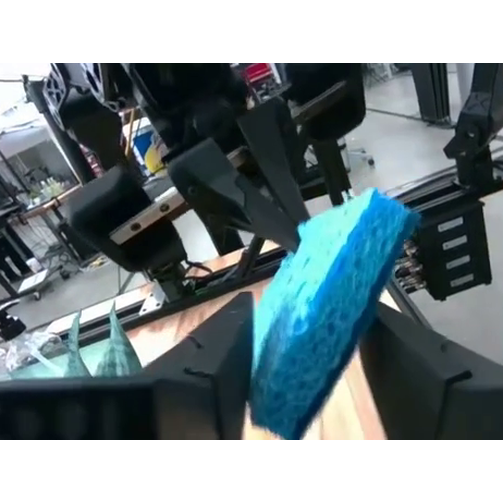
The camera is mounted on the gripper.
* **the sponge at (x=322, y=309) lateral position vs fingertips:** 0.1cm to the right
